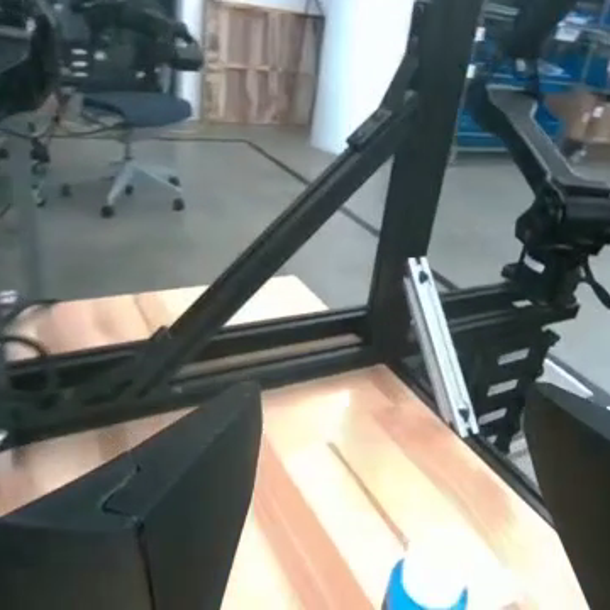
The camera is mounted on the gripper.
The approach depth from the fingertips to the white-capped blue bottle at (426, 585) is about 0.071 metres.
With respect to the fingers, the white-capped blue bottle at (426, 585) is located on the right.
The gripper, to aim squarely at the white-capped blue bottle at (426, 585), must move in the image down.
